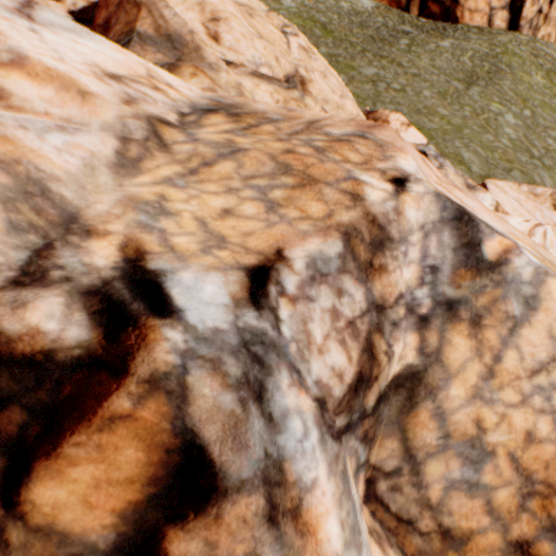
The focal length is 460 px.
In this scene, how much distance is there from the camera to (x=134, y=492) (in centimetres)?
288

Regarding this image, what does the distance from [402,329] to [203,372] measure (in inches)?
86.1

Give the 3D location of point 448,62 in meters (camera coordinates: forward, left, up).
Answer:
(30.26, -11.48, 14.23)

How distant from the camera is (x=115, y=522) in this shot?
114 inches

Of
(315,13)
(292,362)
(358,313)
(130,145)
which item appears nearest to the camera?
(292,362)

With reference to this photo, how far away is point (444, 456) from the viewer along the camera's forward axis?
4.25 m

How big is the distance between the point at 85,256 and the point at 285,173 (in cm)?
189

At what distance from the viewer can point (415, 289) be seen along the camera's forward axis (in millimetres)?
4498

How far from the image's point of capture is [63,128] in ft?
13.7

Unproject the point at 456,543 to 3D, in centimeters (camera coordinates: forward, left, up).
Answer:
(409, -173, -260)

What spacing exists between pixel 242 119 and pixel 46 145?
2140 mm

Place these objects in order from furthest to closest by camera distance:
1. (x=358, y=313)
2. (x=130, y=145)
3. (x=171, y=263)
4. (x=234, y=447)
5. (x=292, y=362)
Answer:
1. (x=130, y=145)
2. (x=358, y=313)
3. (x=171, y=263)
4. (x=292, y=362)
5. (x=234, y=447)

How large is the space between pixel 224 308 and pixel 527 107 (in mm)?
32119

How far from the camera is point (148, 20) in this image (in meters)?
13.0

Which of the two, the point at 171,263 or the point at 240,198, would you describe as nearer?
the point at 171,263

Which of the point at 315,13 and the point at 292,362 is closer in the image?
the point at 292,362

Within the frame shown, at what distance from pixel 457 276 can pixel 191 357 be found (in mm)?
2849

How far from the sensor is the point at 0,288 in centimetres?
330

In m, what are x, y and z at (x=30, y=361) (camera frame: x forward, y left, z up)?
(3.02, 1.46, -0.52)

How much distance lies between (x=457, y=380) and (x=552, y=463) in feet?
4.30

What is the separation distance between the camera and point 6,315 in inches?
124

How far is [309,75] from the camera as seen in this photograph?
60.2 feet
